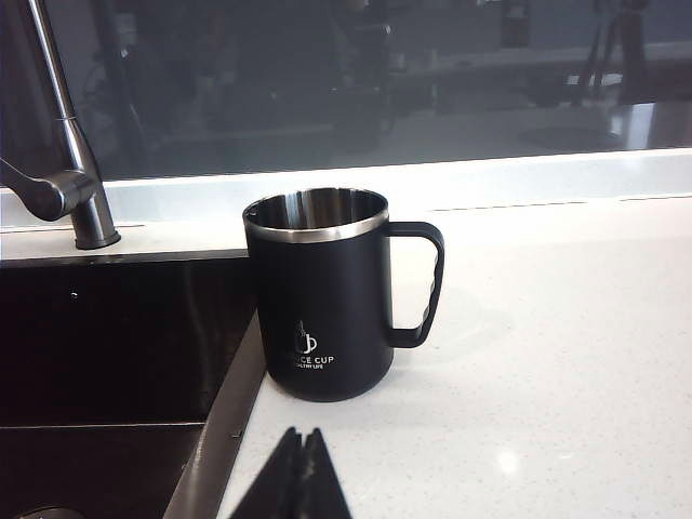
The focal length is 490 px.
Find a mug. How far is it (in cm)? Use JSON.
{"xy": [318, 242], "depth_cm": 22.5}
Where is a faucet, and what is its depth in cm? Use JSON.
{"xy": [70, 191], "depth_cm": 50.3}
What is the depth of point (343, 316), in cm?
24.2
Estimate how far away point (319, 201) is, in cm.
29.7
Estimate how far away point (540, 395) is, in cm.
27.8
